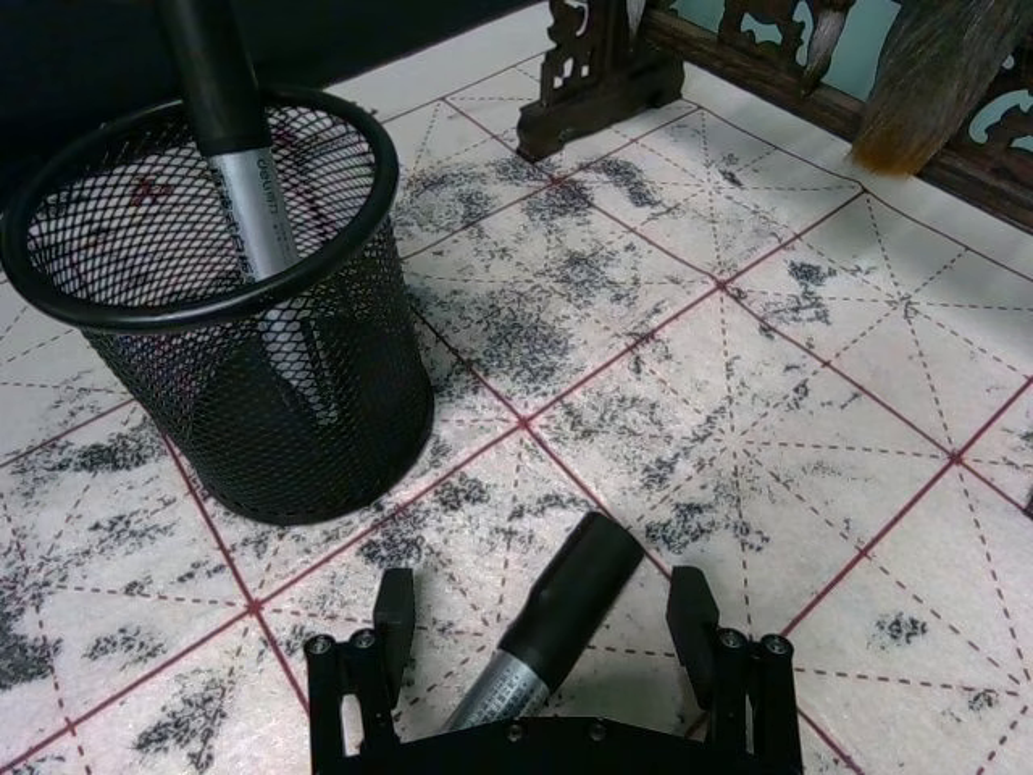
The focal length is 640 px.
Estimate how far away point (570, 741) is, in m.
0.10
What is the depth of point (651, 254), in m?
0.27
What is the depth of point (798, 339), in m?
0.23
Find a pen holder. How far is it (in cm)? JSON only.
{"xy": [244, 372], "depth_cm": 14.5}
